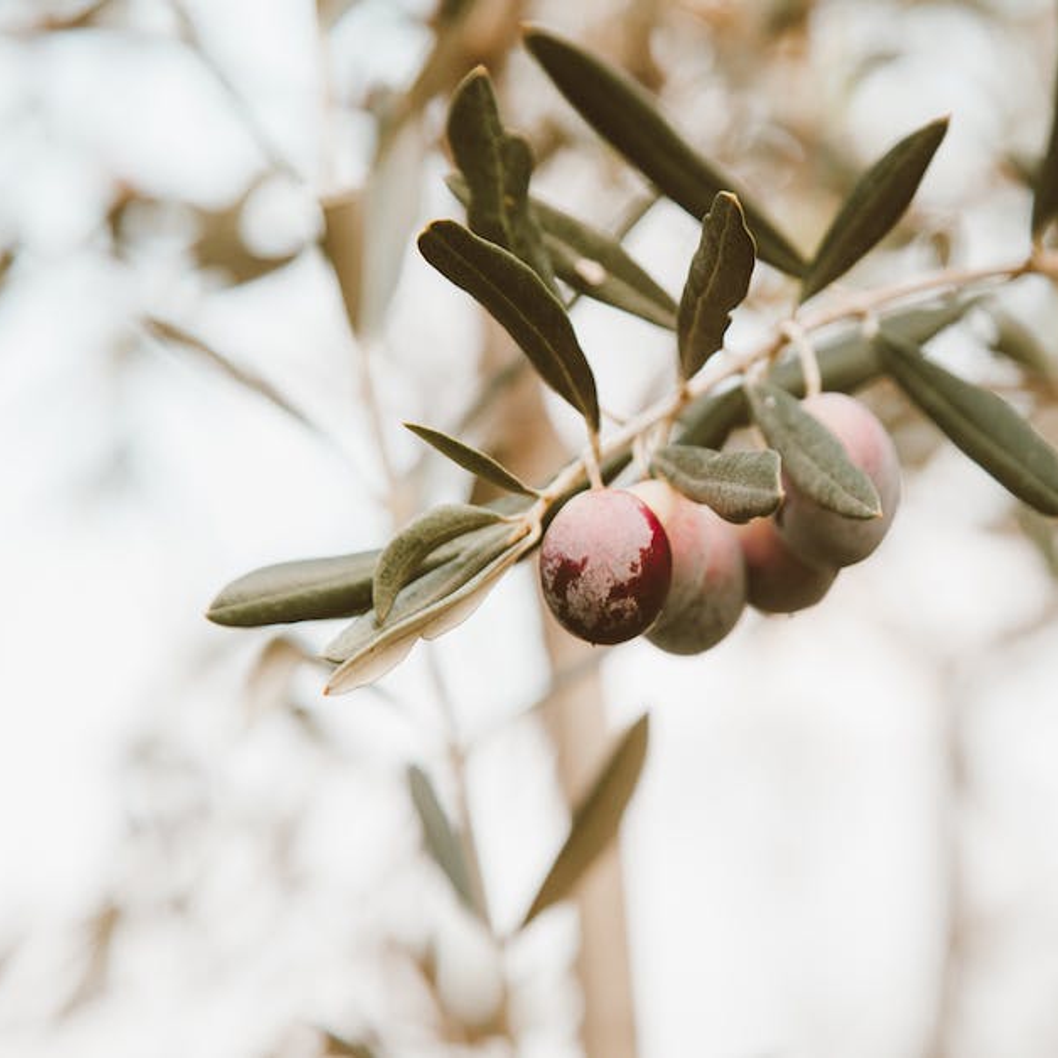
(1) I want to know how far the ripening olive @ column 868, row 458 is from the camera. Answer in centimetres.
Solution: 28.9 cm.
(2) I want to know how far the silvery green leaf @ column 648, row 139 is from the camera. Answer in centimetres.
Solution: 30.0 cm.
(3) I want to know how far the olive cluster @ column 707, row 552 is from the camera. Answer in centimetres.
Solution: 28.2 cm.
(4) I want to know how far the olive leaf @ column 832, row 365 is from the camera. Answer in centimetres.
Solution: 33.7 cm.
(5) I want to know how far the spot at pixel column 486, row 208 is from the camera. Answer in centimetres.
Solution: 28.1 cm.
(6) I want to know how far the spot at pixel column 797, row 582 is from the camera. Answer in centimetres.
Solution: 30.0 cm.
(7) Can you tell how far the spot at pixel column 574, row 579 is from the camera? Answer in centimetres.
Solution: 26.0 cm.
